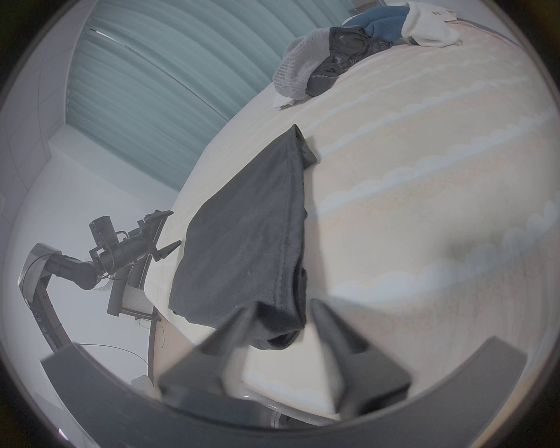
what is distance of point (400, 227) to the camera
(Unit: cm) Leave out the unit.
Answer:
8.2
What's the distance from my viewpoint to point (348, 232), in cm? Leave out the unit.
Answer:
10.5
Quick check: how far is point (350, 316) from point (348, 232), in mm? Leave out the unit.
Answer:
57
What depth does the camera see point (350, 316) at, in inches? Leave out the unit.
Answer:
3.1
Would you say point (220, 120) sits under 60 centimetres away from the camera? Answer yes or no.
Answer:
no
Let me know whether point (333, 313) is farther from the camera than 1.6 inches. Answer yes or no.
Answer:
yes
